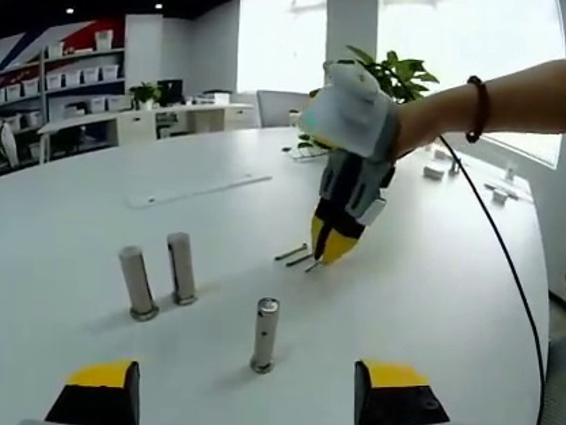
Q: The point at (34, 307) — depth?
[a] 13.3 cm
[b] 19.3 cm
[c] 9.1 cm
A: [b]
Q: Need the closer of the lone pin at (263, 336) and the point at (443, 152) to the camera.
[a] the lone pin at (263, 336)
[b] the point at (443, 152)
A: [a]
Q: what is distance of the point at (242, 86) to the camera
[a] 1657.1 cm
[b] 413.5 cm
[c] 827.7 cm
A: [b]
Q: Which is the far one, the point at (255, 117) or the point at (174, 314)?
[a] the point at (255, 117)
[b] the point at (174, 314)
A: [a]
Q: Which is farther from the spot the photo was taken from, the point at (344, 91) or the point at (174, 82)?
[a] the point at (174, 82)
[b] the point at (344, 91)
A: [a]
